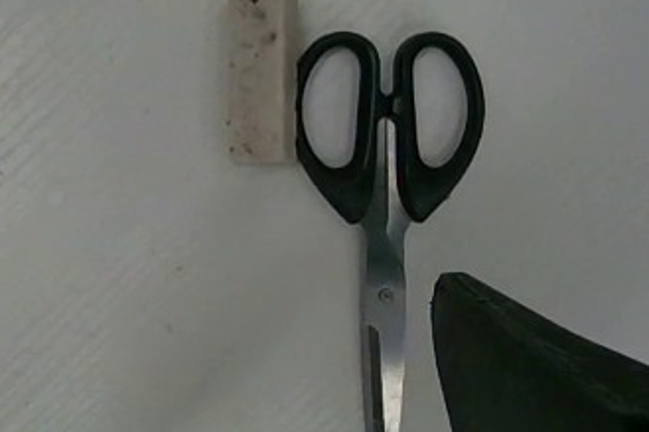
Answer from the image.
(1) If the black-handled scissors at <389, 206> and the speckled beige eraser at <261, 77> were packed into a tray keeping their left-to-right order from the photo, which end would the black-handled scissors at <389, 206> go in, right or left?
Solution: right
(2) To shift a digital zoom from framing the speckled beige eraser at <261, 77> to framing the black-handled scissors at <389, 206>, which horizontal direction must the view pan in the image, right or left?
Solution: right
